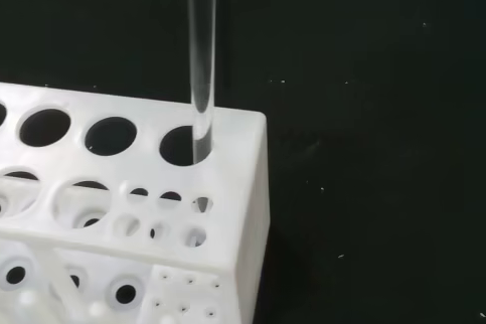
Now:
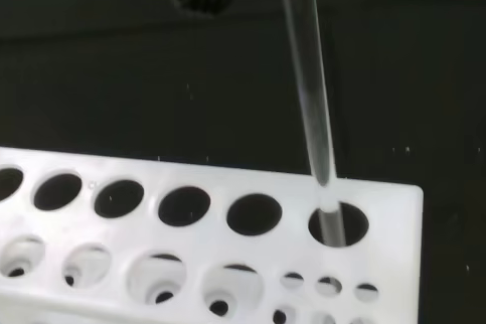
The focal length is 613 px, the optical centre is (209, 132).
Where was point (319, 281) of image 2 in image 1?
[162, 195]
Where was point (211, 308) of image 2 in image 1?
[85, 224]
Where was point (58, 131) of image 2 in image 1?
out of view
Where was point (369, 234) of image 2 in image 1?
[212, 154]
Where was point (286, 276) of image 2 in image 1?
[133, 191]
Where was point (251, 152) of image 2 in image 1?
[137, 80]
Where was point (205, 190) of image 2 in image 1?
[67, 113]
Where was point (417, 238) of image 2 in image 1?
[253, 158]
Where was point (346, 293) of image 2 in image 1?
[184, 205]
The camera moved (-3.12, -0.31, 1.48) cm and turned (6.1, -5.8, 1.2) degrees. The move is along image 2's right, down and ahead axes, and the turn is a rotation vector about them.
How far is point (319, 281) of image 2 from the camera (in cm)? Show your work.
Match in image 1: (162, 195)
Lens distortion: small
With the camera's turn undone = (162, 195) rotated by (-6.1, 5.8, -1.2) degrees = (226, 262)
Parallax in x = 226 − 319 = -93 px
Pixels from centre = 226 − 209 = 17 px
Depth = (focal length × move right − pixels from centre × move ahead) ÷ parallax = (613 × (-3.12) − 17 × 1.48) ÷ (-93) = (-1912.56 − 25.16) ÷ (-93) = -1937.72 ÷ (-93) = 20.8 cm
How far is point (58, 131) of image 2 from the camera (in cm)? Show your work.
Match in image 1: out of view, so can't triangulate
Depth ≈ 41.8 cm
